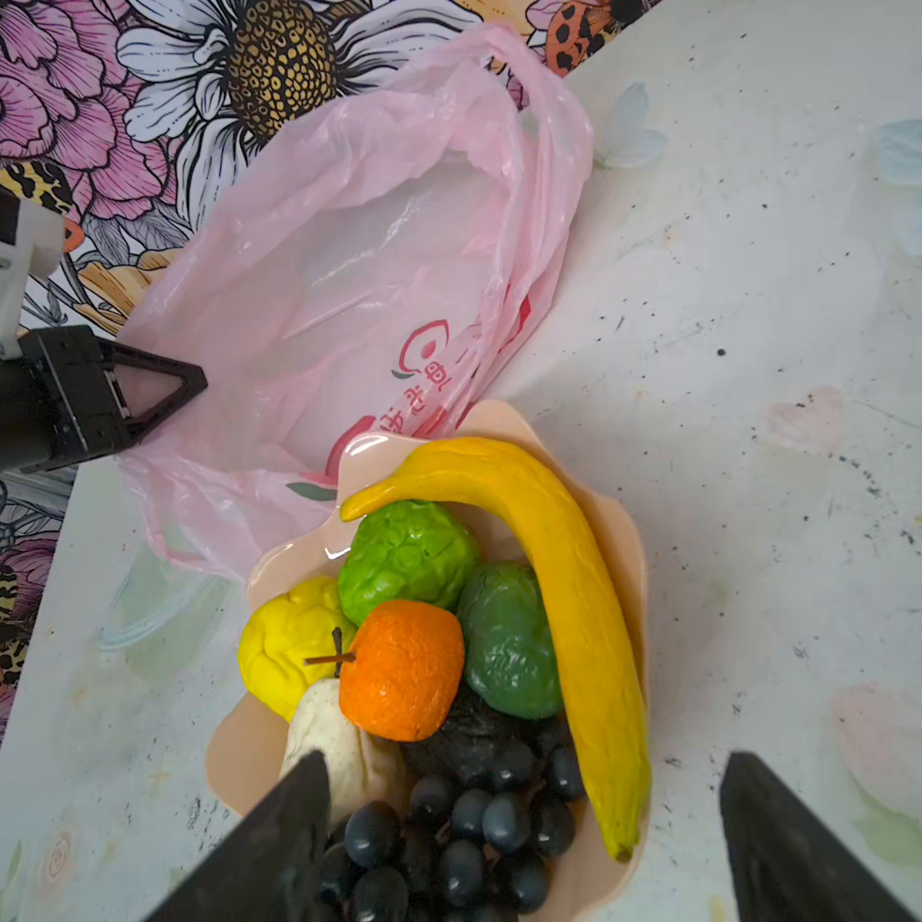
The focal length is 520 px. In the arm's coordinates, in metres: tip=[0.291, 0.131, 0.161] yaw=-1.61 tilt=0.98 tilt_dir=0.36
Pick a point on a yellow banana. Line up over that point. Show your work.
Yellow banana: pixel (482, 472)
Spot straight below the gripper: (649, 760)
Offset right in the picture ~ -0.069 m
Offset up in the picture ~ 0.108 m
Picture right, in the arm's axes = (cos(yaw), sin(yaw)) = (cos(-1.61), sin(-1.61)) = (-0.039, -0.999)
Picture up, in the arm's axes = (-sin(yaw), cos(yaw)) = (0.999, -0.039)
Move = offset right * picture right + offset up * picture up = -0.069 * (-0.039, -0.999) + 0.108 * (0.999, -0.039) = (0.111, 0.065) m
Goal = tip + move = (0.291, 0.131) + (0.111, 0.065) = (0.402, 0.196) m
Length of the move = sqrt(0.111**2 + 0.065**2) = 0.129 m
Lined up already (within 0.02 m)? 0.129 >= 0.02, so no
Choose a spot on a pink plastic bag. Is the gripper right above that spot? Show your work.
Pink plastic bag: pixel (353, 296)
Spot straight below the gripper: (649, 760)
Offset right in the picture ~ -0.251 m
Offset up in the picture ~ 0.332 m
Picture right, in the arm's axes = (cos(yaw), sin(yaw)) = (cos(-1.61), sin(-1.61)) = (-0.039, -0.999)
Picture up, in the arm's axes = (-sin(yaw), cos(yaw)) = (0.999, -0.039)
Move = offset right * picture right + offset up * picture up = -0.251 * (-0.039, -0.999) + 0.332 * (0.999, -0.039) = (0.341, 0.238) m
Goal = tip + move = (0.291, 0.131) + (0.341, 0.238) = (0.632, 0.369) m
Length of the move = sqrt(0.341**2 + 0.238**2) = 0.416 m
Lined up (within 0.02 m)? 0.416 >= 0.02, so no
